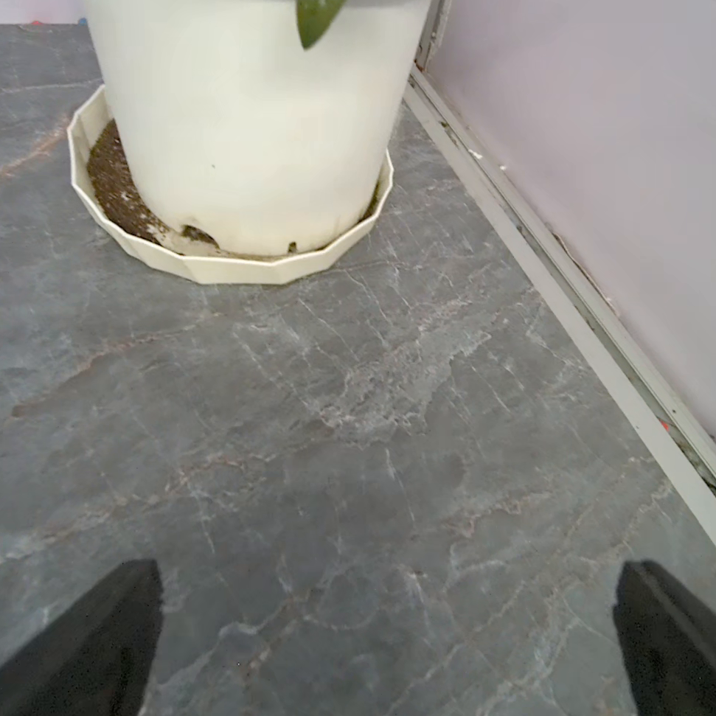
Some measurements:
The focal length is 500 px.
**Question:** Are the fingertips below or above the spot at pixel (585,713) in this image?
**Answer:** above

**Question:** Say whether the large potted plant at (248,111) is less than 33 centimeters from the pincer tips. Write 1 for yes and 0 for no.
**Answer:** 1

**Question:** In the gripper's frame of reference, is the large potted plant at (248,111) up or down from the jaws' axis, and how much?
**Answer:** up: 6.9 centimeters

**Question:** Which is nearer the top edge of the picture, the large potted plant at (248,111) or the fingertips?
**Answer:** the large potted plant at (248,111)

